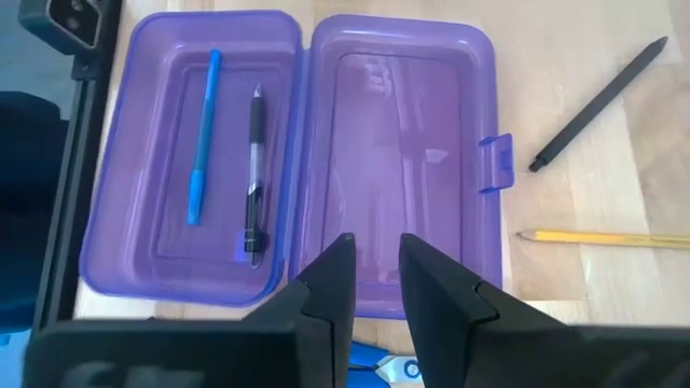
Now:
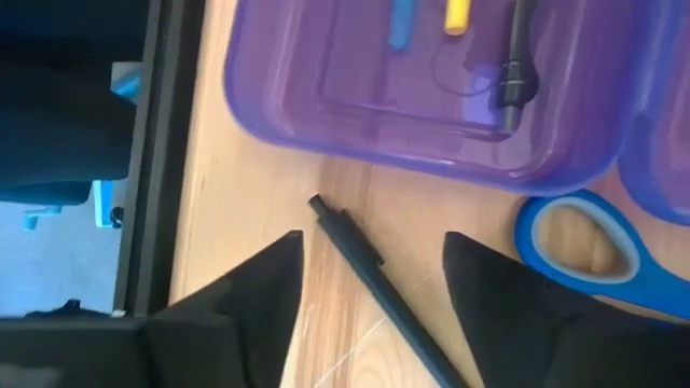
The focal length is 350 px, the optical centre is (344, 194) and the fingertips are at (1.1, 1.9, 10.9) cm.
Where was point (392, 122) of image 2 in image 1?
[197, 265]
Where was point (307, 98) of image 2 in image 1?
[146, 257]
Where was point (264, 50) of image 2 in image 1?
[116, 233]
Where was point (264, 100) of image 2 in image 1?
[119, 261]
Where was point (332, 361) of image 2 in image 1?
out of view
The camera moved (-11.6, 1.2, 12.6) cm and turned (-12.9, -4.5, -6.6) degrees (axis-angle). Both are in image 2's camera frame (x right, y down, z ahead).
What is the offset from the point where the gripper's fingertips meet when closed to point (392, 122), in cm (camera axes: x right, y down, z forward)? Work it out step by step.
Same point in image 1: (197, 265)
Lens distortion: small
Corrected for the turn = (197, 265) rotated by (12.9, 4.5, 6.6) degrees = (228, 170)
Shift in x = 228 - 392 = -164 px
Pixels from centre = 228 - 344 = -116 px
Depth = (focal length * move right - pixels from centre * move ahead) / shift = (350 * (-11.6) - (-116) * 12.6) / (-164) = (-4060 - (-1461.6)) / (-164) = -2598.4 / (-164) = 15.8 cm
Right of the camera = (x - centre x) * depth / focal length = (392 - 344) * 15.8 / 350 = 2.2 cm
Down from the camera = (y - centre y) * depth / focal length = (122 - 194) * 15.8 / 350 = -3.3 cm
From the fingertips = (right, down, depth) - fingertips = (2.2, -3.3, 15.8) - (1.1, 1.9, 10.9) = (1.1, -5.2, 4.9) cm
Between the fingers? no
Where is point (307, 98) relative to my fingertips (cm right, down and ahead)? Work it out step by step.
Same point in image 1: (146, 257)
Lens distortion: small
Corrected for the turn = (146, 257) rotated by (12.9, 4.5, 6.6) degrees = (181, 156)
Shift in x = 181 - 307 = -126 px
Pixels from centre = 181 - 344 = -163 px
Depth = (focal length * move right - pixels from centre * move ahead) / shift = (350 * (-11.6) - (-163) * 12.6) / (-126) = (-4060 - (-2053.8)) / (-126) = -2006.2 / (-126) = 15.9 cm
Right of the camera = (x - centre x) * depth / focal length = (307 - 344) * 15.9 / 350 = -1.7 cm
Down from the camera = (y - centre y) * depth / focal length = (98 - 194) * 15.9 / 350 = -4.4 cm
From the fingertips = (right, down, depth) - fingertips = (-1.7, -4.4, 15.9) - (1.1, 1.9, 10.9) = (-2.8, -6.3, 5.0) cm
Between the fingers? no
